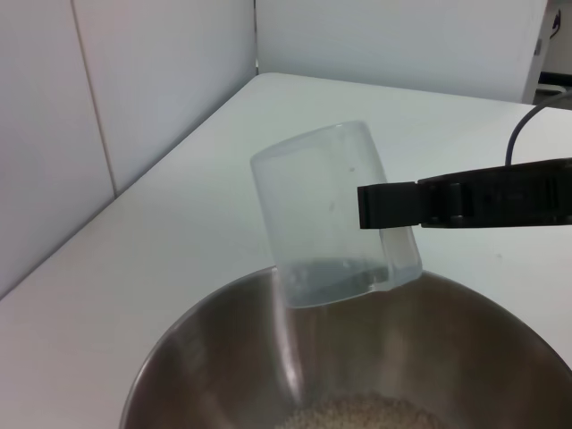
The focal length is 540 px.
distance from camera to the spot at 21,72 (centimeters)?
41.9 cm
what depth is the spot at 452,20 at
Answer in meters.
0.707 m
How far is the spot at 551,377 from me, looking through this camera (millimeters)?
285 mm
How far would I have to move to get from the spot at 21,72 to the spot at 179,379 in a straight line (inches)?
10.7 in
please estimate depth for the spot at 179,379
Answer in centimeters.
29.8 cm
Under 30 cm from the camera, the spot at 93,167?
no
